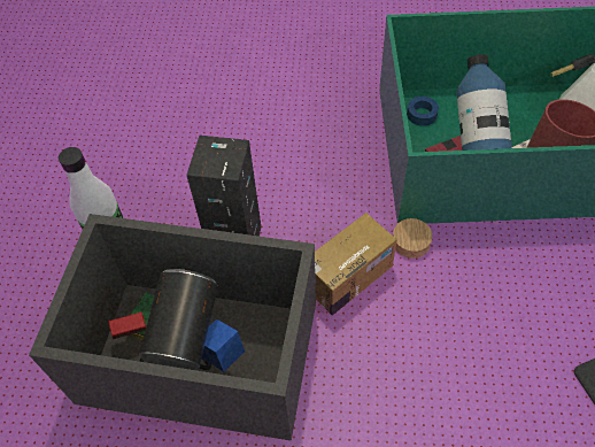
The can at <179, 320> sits 78.8 cm from the camera.
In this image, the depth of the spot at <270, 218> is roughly 106.9 cm.
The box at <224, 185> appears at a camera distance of 86.2 cm.
